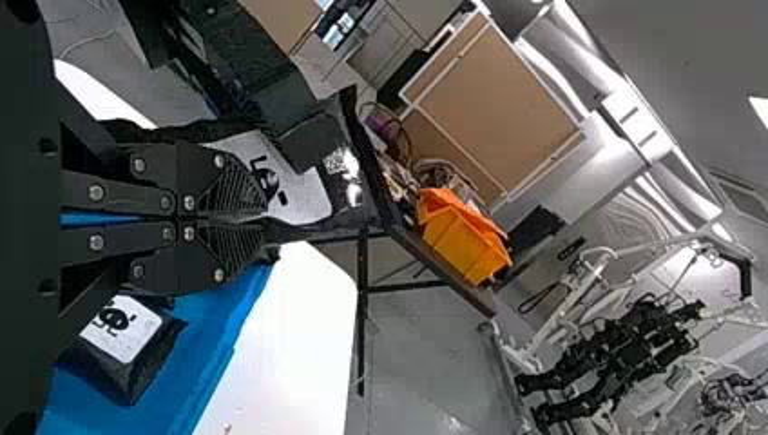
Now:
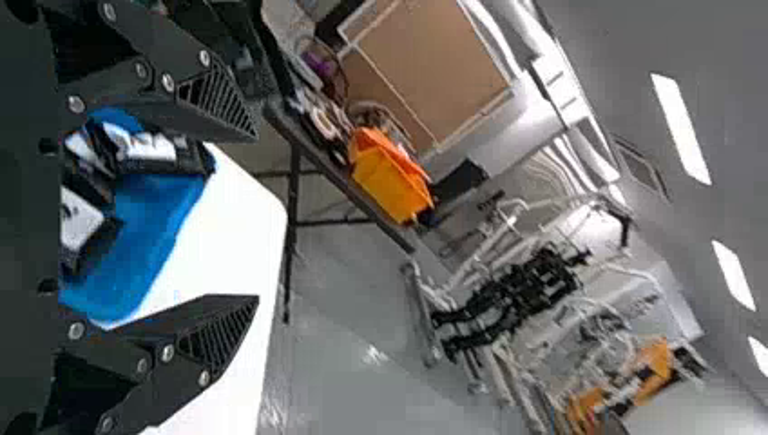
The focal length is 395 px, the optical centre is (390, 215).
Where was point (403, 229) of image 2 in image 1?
[480, 290]
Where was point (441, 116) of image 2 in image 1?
[508, 166]
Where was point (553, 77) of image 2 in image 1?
[626, 113]
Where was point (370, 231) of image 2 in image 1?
[443, 292]
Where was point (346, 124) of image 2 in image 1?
[413, 183]
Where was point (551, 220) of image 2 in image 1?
[645, 267]
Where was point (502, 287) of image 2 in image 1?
[597, 347]
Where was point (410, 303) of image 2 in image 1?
[491, 368]
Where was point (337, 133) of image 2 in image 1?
[404, 194]
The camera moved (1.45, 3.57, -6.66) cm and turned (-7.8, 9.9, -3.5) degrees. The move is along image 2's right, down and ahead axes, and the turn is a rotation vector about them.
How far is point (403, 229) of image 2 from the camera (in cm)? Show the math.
Same point in image 1: (480, 290)
Lens distortion: small
With the camera's turn undone = (480, 290) rotated by (7.8, -9.9, 3.5) degrees = (406, 237)
Disparity in y = 237 − 229 = 8 px, too small to triangulate
Depth by eye ≈ 158.3 cm
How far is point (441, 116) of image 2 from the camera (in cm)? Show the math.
Same point in image 1: (508, 166)
Lens distortion: small
With the camera's turn undone = (508, 166) rotated by (7.8, -9.9, 3.5) degrees = (443, 118)
Disparity in x = 443 − 441 = 2 px, too small to triangulate
Depth by eye ≈ 352.4 cm
